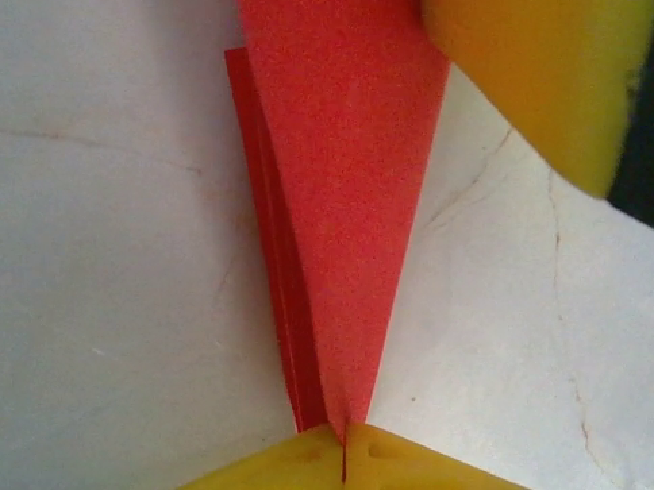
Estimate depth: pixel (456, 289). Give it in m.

0.106 metres

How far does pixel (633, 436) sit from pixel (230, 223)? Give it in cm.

18.9 centimetres

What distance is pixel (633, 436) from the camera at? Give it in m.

0.192 metres

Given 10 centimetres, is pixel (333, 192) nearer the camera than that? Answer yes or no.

yes

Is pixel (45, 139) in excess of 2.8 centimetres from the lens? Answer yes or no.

yes

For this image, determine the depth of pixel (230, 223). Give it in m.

0.073 metres

